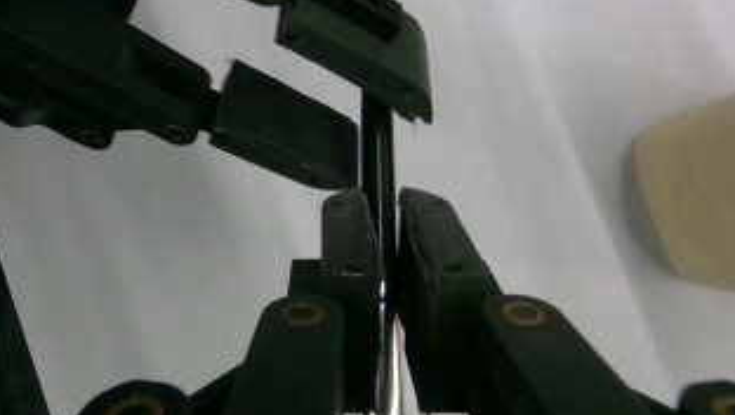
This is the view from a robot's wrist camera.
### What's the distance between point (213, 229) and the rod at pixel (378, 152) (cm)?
About 15.8cm.

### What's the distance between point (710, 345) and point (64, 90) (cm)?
About 28.9cm.

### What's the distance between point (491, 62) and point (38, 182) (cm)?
About 22.2cm.

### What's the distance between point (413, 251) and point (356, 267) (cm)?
About 1.3cm.

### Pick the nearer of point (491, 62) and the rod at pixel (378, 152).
It's the rod at pixel (378, 152).

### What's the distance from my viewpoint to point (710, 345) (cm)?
I'd say 25.5cm.

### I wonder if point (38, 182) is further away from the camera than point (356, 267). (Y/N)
Y.

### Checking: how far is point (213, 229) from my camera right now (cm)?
23.4cm.

